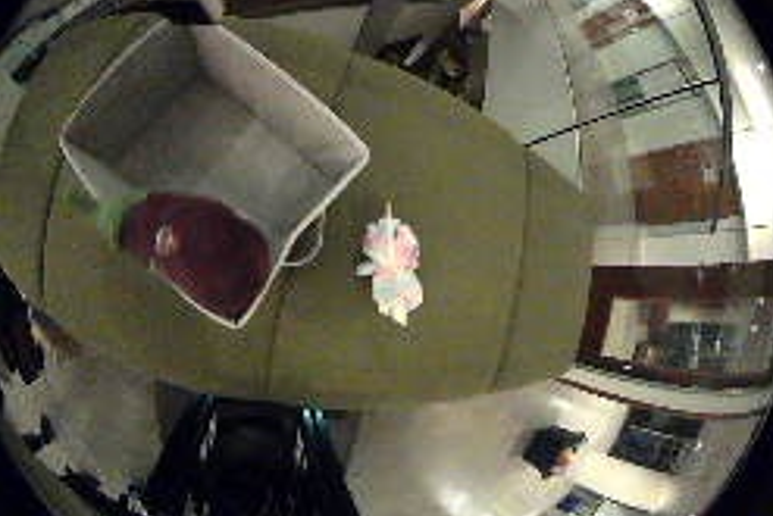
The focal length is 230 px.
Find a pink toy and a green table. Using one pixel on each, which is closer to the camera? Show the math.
Pink toy: pixel (389, 264), depth ~ 33.9 cm
Green table: pixel (474, 214), depth ~ 51.3 cm
Comparison: 33.9 < 51.3
Closer to the camera: pink toy
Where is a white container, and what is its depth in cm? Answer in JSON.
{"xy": [302, 139], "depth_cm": 31.2}
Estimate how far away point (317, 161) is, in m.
0.35
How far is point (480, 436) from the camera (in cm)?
113.2
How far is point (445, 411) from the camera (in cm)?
104.4
